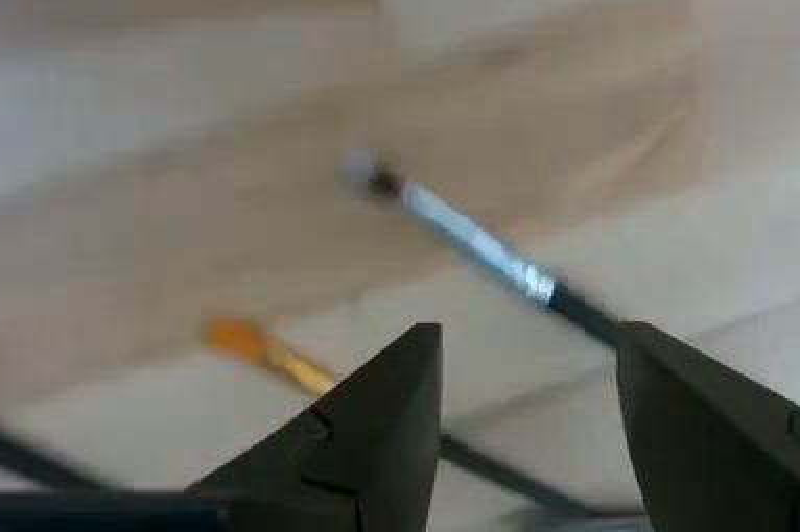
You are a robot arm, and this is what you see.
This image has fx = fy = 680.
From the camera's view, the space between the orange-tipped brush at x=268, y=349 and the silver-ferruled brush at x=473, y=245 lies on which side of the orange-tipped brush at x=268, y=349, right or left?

right

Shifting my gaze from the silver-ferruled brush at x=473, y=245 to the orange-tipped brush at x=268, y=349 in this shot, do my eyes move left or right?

left

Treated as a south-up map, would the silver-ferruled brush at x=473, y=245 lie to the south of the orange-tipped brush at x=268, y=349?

yes

